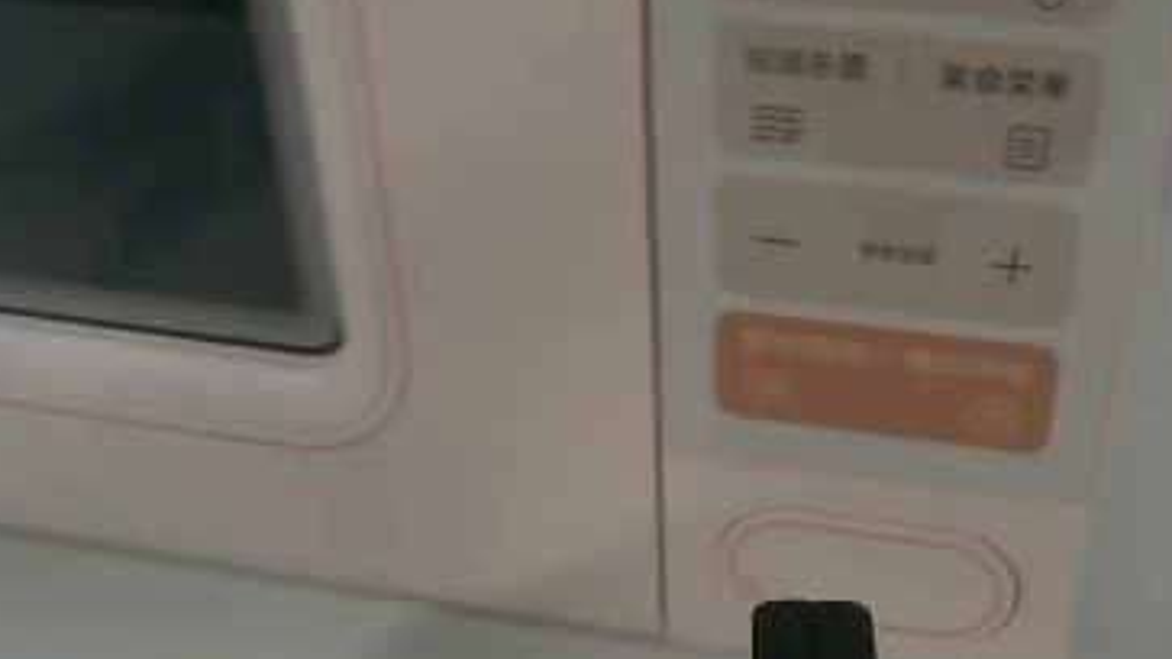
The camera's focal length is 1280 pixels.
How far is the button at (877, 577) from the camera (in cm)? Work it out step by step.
Real size: about 5.6 cm
Opposite edges: (723, 554), (1017, 598)
Apparent size = sqrt((1017 - 723)^2 + (598 - 554)^2) = 297 px
Depth = focal length * real size / apparent size = 1280 * 5.6 / 297 = 24.1 cm
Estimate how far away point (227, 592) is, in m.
0.289
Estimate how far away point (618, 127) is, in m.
0.205
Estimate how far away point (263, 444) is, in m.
0.257
